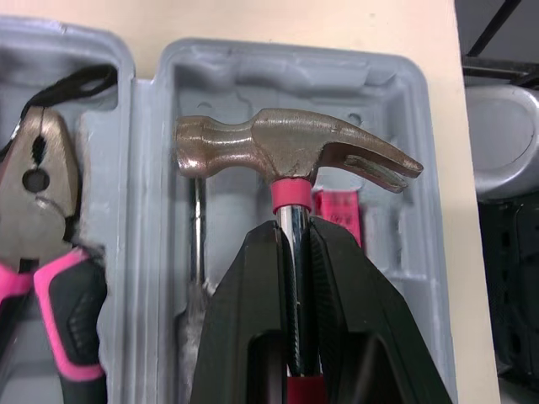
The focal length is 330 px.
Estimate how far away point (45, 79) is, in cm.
13.0
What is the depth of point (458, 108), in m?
0.179
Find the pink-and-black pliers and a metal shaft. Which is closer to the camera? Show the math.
Pink-and-black pliers: at (40, 187), depth ≈ 11.6 cm
Metal shaft: at (292, 218), depth ≈ 9.5 cm
Compare the depths: 9.5 < 11.6
Closer: metal shaft
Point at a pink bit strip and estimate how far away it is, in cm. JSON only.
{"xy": [73, 372], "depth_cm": 10.7}
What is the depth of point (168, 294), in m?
0.113
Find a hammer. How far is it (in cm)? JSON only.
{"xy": [283, 143], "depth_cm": 9.9}
